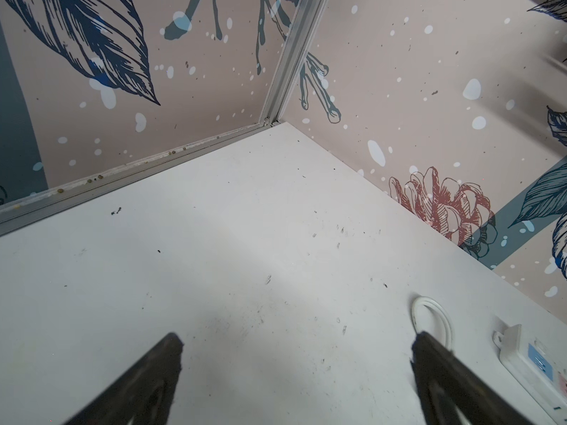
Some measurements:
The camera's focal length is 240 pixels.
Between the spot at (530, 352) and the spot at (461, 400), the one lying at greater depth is the spot at (530, 352).
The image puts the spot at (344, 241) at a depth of 367 mm.
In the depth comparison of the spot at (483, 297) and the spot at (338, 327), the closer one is the spot at (338, 327).
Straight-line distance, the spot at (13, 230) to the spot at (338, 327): 306 mm.
